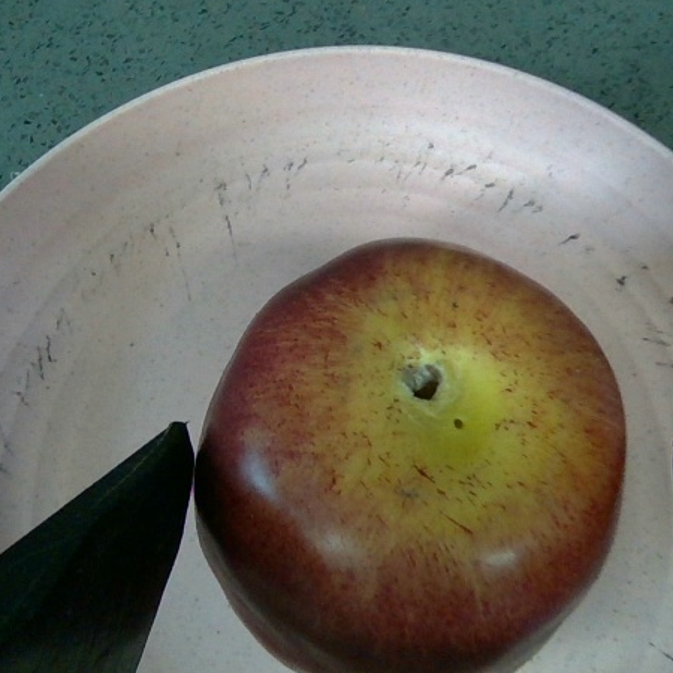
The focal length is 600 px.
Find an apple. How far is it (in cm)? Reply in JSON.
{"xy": [410, 459], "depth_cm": 8.1}
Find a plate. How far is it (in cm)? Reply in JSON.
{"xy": [81, 317], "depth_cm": 16.6}
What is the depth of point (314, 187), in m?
0.181
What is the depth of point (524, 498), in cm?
8.1
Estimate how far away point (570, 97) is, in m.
0.161
